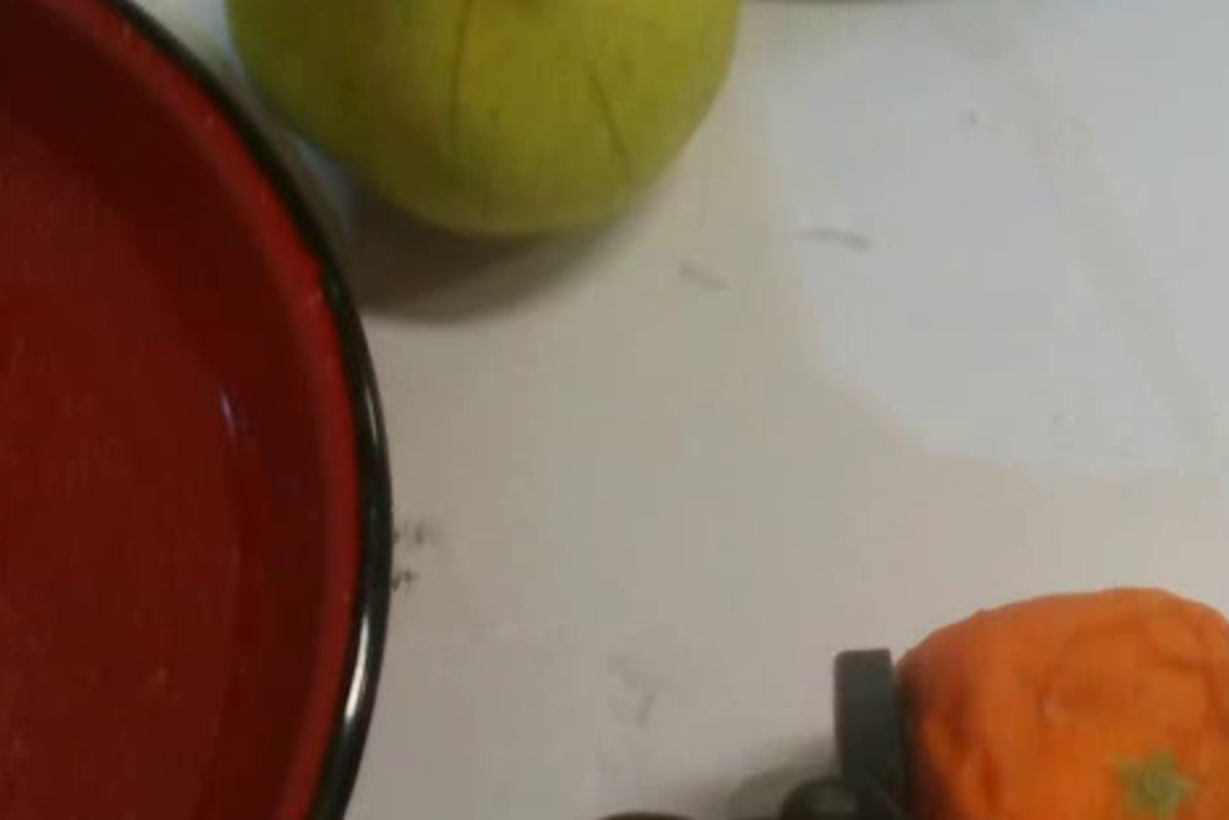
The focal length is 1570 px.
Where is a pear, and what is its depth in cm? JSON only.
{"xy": [486, 14], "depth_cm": 21.6}
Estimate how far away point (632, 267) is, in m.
0.271
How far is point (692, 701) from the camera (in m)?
0.247
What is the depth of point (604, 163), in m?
0.236
